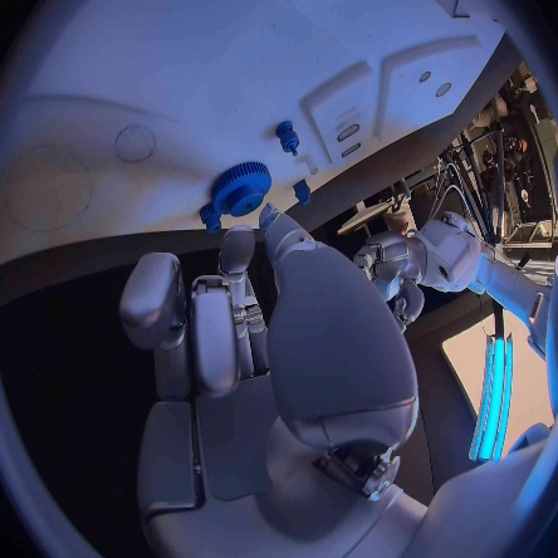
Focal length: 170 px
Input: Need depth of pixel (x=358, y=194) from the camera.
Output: 42.6 cm
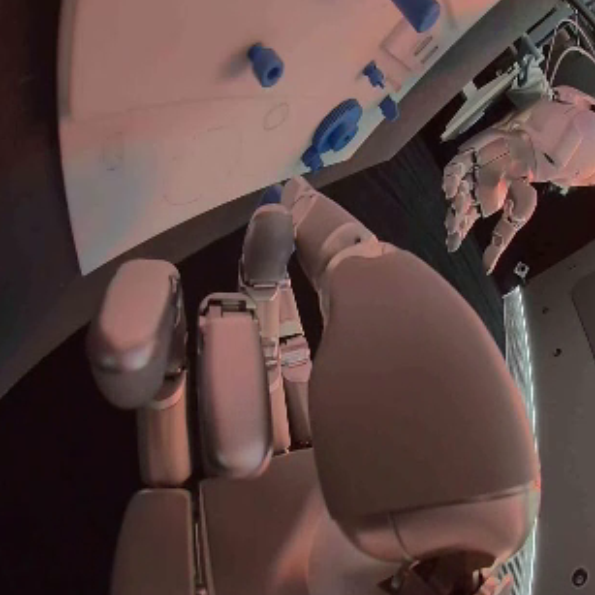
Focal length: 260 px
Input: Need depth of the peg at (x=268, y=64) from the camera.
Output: 9.6 cm
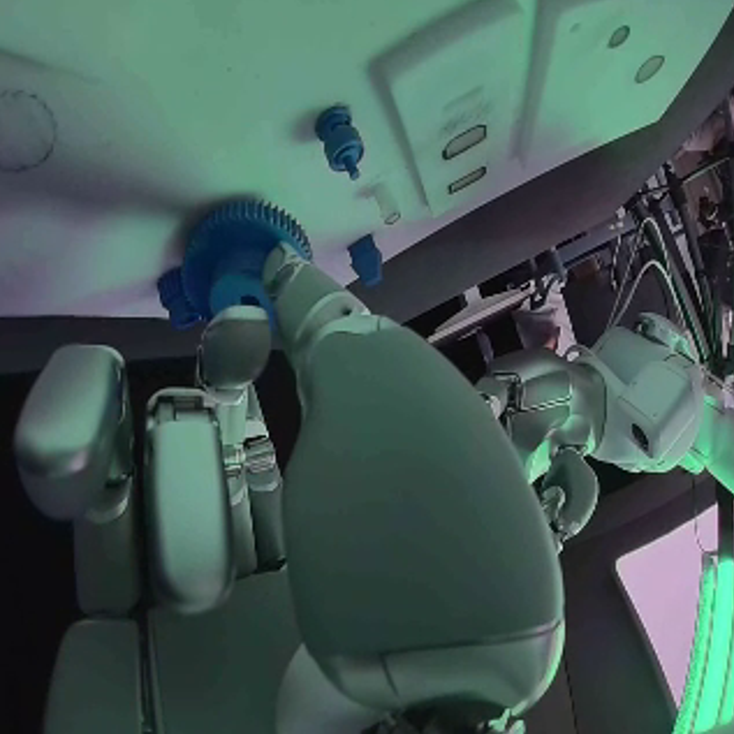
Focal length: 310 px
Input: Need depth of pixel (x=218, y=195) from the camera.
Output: 10.5 cm
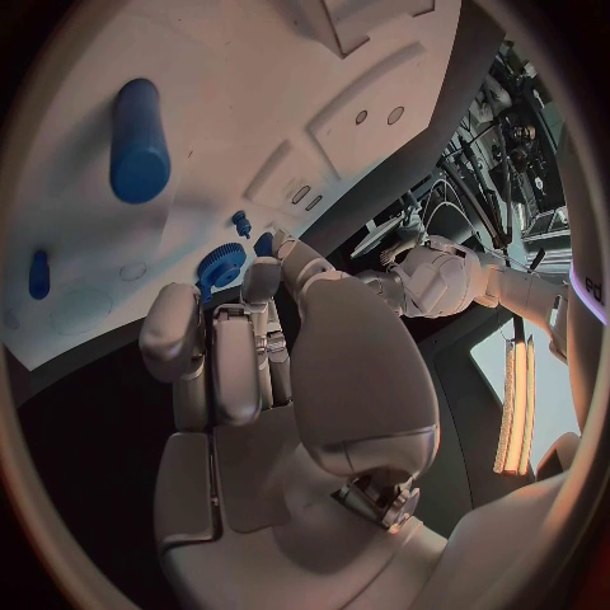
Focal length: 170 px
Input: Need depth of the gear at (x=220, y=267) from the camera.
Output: 17.4 cm
